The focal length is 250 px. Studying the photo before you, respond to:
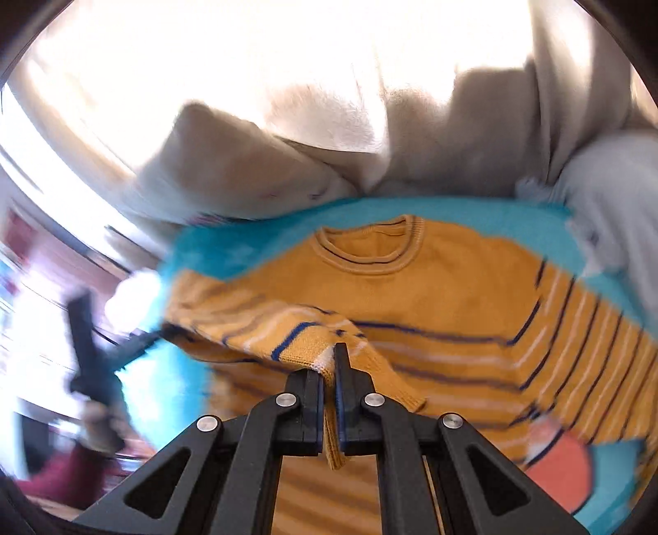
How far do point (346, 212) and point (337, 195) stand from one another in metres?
0.042

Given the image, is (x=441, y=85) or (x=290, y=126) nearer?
(x=441, y=85)

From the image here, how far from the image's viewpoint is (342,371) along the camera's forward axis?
9.4 centimetres

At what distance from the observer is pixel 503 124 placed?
0.240 metres

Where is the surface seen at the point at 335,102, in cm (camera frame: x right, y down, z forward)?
(1.2, -23.0, 26.8)

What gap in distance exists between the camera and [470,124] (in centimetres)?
26.1

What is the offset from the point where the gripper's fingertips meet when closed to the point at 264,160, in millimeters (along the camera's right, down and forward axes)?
(-83, -198, 174)

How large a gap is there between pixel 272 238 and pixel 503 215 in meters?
0.379

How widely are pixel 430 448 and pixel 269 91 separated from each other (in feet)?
1.239

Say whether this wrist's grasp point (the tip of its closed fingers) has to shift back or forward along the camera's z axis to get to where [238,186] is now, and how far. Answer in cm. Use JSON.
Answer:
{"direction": "forward", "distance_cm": 20.2}

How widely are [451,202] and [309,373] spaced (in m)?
0.347

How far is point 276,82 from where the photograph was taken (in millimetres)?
251

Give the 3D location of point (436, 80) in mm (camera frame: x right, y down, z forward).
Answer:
(133, -242, 211)

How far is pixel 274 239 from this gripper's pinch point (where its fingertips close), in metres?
0.339

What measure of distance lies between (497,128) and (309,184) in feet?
1.019

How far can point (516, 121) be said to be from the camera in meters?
0.227

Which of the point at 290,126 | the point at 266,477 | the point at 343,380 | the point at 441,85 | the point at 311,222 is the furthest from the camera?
the point at 311,222

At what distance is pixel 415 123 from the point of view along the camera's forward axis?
28.0 cm

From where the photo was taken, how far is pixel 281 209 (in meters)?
0.419

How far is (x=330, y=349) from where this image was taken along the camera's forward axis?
111mm

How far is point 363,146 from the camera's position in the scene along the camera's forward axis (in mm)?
315

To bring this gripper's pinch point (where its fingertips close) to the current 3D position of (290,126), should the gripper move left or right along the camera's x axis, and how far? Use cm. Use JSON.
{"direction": "left", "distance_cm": 4.8}

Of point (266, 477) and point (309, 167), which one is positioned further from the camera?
point (309, 167)

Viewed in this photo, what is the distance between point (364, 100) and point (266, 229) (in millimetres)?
287

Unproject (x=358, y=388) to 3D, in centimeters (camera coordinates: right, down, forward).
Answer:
(1.2, 3.9, 8.6)

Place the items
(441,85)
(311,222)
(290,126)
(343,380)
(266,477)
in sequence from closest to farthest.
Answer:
(266,477) → (343,380) → (441,85) → (290,126) → (311,222)

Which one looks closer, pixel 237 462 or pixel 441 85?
pixel 237 462
